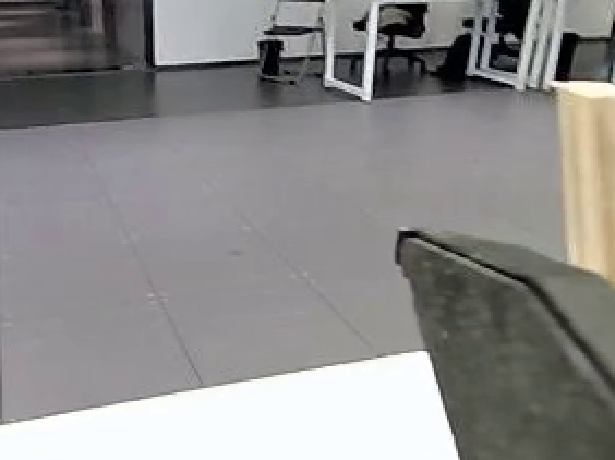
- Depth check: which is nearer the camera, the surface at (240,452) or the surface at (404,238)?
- the surface at (404,238)
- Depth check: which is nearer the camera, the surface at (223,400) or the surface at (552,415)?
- the surface at (552,415)
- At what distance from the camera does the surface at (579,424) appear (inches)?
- around 2.6 inches
